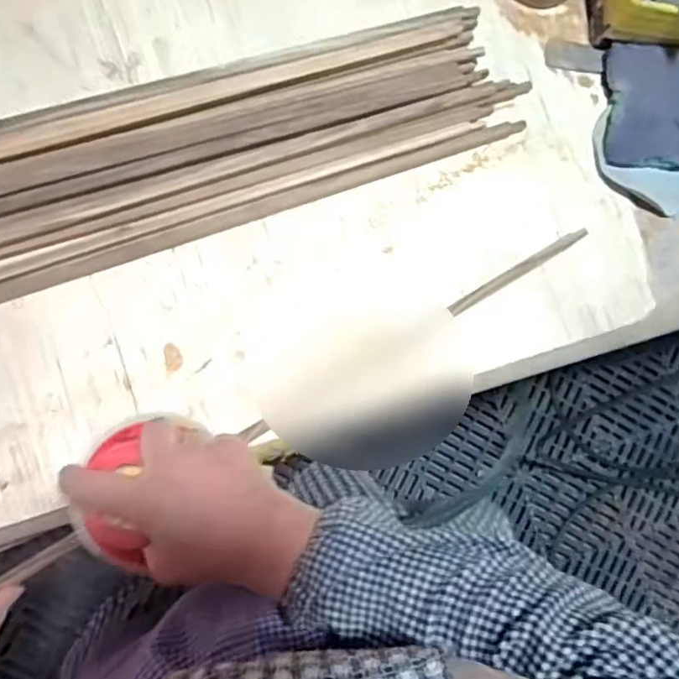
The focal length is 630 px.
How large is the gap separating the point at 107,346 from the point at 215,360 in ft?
0.267

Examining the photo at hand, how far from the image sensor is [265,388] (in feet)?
1.647

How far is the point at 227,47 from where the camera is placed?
0.523 m

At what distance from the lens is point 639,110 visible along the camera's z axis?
1.785ft

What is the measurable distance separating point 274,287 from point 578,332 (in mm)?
256

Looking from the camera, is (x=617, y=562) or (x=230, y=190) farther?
(x=617, y=562)

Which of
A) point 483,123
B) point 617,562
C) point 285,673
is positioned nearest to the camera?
point 285,673

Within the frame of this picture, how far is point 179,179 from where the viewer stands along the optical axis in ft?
1.623

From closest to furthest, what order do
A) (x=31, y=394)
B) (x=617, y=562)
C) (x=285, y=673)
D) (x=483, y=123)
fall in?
(x=285, y=673)
(x=31, y=394)
(x=483, y=123)
(x=617, y=562)

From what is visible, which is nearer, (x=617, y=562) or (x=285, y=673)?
(x=285, y=673)

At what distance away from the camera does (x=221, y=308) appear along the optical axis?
19.79 inches

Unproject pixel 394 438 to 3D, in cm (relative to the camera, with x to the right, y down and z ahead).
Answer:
(4.6, 8.1, 51.0)

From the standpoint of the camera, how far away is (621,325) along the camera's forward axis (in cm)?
53.0

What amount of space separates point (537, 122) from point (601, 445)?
874mm

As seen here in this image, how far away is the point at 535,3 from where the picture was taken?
1.809 feet

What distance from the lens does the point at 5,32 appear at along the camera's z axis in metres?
0.502

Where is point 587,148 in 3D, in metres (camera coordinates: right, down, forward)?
(0.216, -0.166, 0.548)

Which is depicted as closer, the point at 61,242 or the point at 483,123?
the point at 61,242

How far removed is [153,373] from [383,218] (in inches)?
8.76

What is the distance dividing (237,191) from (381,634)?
34.1 centimetres

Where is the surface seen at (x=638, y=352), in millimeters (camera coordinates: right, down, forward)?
(602, 26, 1240)

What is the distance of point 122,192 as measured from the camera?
0.490m

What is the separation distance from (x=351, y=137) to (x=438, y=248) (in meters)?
0.113
